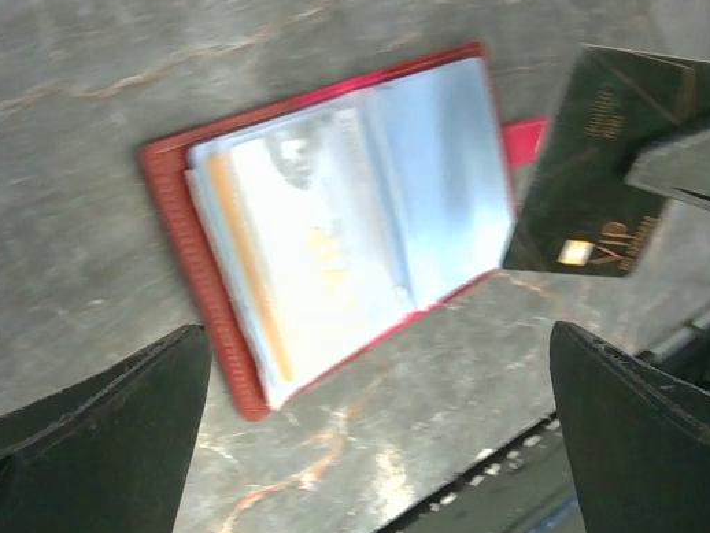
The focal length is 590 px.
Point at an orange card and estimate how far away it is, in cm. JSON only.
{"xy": [243, 241], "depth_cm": 19.7}
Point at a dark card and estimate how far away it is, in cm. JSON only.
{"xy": [596, 167], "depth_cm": 19.5}
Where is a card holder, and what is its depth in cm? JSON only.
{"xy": [343, 228], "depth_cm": 22.3}
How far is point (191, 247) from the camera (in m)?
0.191
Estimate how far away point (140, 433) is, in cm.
10.6
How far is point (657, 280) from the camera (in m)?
0.404
